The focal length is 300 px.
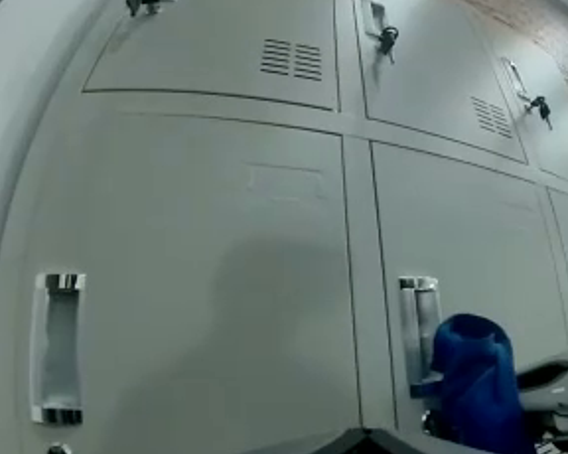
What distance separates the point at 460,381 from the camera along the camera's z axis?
17.1cm

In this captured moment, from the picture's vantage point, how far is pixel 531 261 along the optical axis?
274 mm

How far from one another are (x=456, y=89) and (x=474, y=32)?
0.804 feet

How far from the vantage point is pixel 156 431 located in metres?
0.176

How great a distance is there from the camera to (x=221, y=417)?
184mm

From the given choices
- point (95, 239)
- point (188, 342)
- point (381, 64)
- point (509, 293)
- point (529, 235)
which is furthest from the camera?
point (381, 64)

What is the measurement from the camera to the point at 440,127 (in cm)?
33.2

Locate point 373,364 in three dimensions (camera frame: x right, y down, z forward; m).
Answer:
(0.068, 0.108, 0.210)

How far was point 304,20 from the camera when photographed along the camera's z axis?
37.1 centimetres

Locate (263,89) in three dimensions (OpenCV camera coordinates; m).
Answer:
(-0.025, -0.139, 0.307)

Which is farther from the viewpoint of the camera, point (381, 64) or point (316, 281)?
point (381, 64)

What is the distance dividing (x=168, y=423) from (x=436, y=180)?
12.94 inches

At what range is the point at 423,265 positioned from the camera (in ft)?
0.823

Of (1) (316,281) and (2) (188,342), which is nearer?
(2) (188,342)

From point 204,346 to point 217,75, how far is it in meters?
0.257

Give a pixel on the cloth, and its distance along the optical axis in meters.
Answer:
[482,385], 0.150 meters

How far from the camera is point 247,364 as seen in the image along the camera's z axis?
0.201m

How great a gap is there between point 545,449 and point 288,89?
1.583 feet
